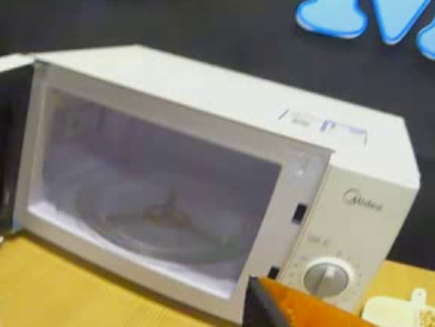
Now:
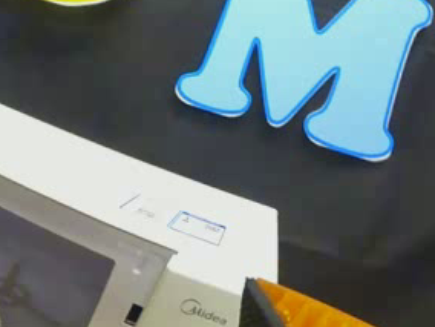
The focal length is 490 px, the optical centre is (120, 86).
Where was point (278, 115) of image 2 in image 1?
[392, 34]
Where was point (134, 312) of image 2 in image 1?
[299, 211]
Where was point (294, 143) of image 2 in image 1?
[410, 59]
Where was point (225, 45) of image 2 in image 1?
out of view
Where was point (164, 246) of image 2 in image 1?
[323, 147]
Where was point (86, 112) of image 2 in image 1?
[221, 49]
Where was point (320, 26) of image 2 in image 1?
out of view
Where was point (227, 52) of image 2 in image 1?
out of view
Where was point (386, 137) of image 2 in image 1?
out of view
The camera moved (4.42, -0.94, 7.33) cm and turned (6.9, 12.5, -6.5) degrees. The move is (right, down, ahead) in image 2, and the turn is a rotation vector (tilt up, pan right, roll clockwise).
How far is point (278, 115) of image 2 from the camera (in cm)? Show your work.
Same point in image 1: (392, 34)
Lens distortion: too large to triangulate
Depth by eye ≈ 68.7 cm
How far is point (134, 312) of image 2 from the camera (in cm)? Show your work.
Same point in image 1: (299, 211)
Lens distortion: too large to triangulate
Depth by eye ≈ 30.6 cm
